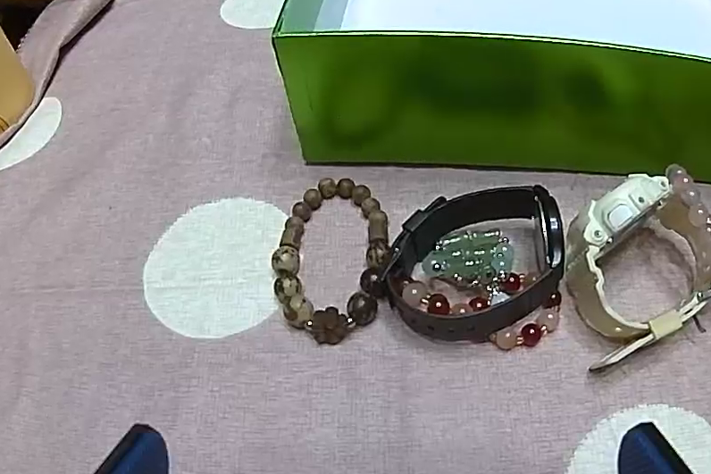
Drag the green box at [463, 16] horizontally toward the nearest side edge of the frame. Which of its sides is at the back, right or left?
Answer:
left
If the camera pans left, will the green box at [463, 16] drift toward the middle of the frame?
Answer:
no
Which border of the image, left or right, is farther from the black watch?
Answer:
left
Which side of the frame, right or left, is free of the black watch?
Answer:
left
